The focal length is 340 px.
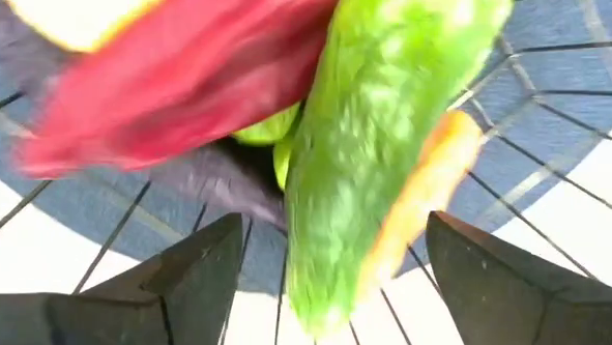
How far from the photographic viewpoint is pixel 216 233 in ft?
0.286

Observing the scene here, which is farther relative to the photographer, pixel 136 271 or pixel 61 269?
pixel 61 269

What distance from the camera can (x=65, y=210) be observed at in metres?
0.174

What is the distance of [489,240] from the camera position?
0.084 m

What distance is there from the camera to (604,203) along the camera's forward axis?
231 millimetres

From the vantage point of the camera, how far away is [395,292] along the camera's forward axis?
0.798 ft

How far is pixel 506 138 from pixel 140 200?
0.678 ft

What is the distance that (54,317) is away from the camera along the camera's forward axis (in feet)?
0.119

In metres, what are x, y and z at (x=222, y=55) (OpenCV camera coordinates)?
(-0.022, -0.031, 0.089)

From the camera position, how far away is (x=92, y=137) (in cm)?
9.6

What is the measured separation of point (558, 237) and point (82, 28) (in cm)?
29.9

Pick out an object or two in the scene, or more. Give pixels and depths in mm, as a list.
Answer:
- red pepper (175,85): 92 mm
- green cucumber (392,116): 91 mm

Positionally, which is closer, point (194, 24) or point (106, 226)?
point (194, 24)

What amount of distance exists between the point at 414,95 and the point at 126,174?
14.4cm

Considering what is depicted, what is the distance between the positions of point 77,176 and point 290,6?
5.64 inches

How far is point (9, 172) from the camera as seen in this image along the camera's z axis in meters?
0.161

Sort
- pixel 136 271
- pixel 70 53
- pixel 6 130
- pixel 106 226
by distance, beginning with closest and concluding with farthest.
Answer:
pixel 136 271, pixel 70 53, pixel 6 130, pixel 106 226

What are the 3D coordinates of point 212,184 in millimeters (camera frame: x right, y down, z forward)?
(-40, 5, 144)
